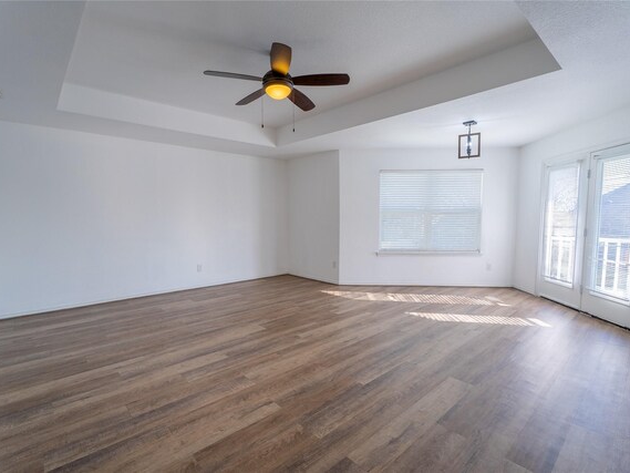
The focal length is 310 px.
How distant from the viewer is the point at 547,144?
4.60 metres

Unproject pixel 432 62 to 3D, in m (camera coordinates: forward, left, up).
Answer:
(3.05, -1.17, 1.73)

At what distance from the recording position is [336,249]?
570cm

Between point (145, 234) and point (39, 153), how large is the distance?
1650 millimetres

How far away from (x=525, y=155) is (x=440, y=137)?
1.65 metres

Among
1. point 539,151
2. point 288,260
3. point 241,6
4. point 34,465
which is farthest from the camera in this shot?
point 288,260

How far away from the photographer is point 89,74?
322cm

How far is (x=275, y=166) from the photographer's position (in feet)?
21.3

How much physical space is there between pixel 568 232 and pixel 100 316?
643 centimetres

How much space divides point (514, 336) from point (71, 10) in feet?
15.1

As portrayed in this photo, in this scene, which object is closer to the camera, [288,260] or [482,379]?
[482,379]

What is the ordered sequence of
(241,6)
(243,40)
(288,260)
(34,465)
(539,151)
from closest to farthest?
(34,465)
(241,6)
(243,40)
(539,151)
(288,260)

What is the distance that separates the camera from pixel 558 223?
14.7 ft

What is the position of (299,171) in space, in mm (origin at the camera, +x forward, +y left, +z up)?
(6372, 331, 1362)

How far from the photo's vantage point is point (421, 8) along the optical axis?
2235 mm

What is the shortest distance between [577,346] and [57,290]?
6.24 m

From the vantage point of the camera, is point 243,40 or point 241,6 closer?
point 241,6

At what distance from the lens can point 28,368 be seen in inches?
103

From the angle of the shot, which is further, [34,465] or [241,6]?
[241,6]

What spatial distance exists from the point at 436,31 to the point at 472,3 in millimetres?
355

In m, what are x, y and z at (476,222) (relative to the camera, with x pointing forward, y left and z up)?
(5.40, -2.84, 0.25)

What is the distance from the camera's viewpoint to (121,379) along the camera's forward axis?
2437 mm

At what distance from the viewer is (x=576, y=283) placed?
4.13 m
